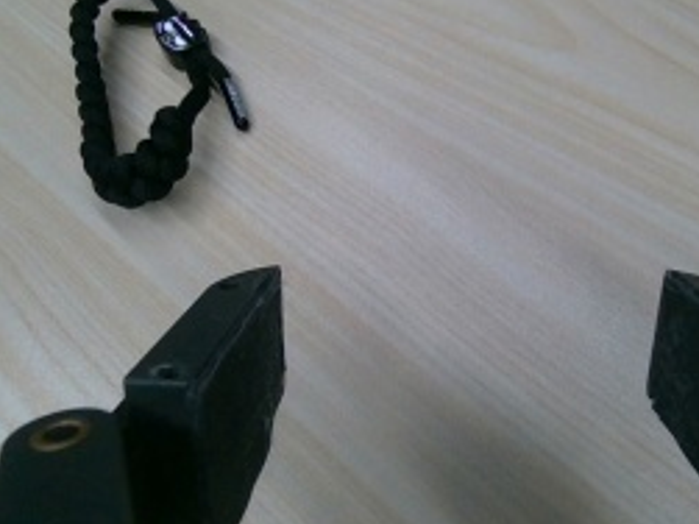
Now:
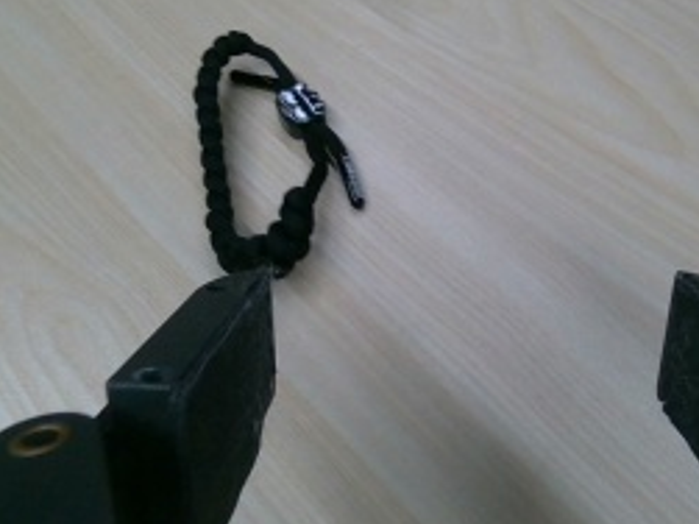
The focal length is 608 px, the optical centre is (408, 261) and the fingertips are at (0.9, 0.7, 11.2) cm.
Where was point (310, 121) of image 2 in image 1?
[190, 48]
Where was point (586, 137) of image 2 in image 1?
[476, 42]
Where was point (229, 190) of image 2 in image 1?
[111, 124]
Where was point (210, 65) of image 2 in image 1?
[82, 0]
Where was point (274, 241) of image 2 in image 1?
[145, 159]
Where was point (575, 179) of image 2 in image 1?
[466, 82]
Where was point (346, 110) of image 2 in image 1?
[231, 37]
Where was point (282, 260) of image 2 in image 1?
[158, 181]
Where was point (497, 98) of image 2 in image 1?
[385, 13]
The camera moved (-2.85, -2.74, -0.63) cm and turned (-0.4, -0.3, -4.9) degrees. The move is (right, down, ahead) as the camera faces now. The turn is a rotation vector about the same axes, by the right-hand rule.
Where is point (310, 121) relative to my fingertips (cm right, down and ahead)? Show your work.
Match in image 1: (190, 48)
Lens distortion: small
Corrected for the turn = (190, 48) rotated by (0.4, 0.3, 4.9) degrees = (212, 26)
Parallax in x = 212 - 310 = -98 px
Pixels from centre = 212 - 408 = -196 px
Depth = (focal length * move right - pixels from centre * move ahead) / parallax = (608 * (-2.85) - (-196) * (-0.63)) / (-98) = (-1732.8 - 123.48) / (-98) = -1856.28 / (-98) = 18.9 cm
Right of the camera = (x - centre x) * depth / focal length = (310 - 408) * 18.9 / 608 = -3.0 cm
Down from the camera = (y - centre y) * depth / focal length = (121 - 261) * 18.9 / 608 = -4.4 cm
Offset = (right, down, depth) - fingertips = (-3.0, -4.4, 18.9) - (0.9, 0.7, 11.2) = (-3.9, -5.1, 7.7) cm
If I closed now, would that point be between the fingertips? no
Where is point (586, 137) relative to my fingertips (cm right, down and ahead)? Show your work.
Match in image 1: (476, 42)
Lens distortion: small
Corrected for the turn = (476, 42) rotated by (0.4, 0.3, 4.9) degrees = (498, 44)
Parallax in y = 44 - 137 = -93 px
Pixels from centre = 44 - 261 = -217 px
Depth = (focal length * move down - pixels from centre * move ahead) / parallax = (608 * (-2.74) - (-217) * (-0.63)) / (-93) = (-1665.92 - 136.71) / (-93) = -1802.63 / (-93) = 19.4 cm
Right of the camera = (x - centre x) * depth / focal length = (586 - 408) * 19.4 / 608 = 5.7 cm
Down from the camera = (y - centre y) * depth / focal length = (137 - 261) * 19.4 / 608 = -4.0 cm
Offset = (right, down, depth) - fingertips = (5.7, -4.0, 19.4) - (0.9, 0.7, 11.2) = (4.8, -4.7, 8.2) cm
If I closed now, would that point be between the fingertips? no
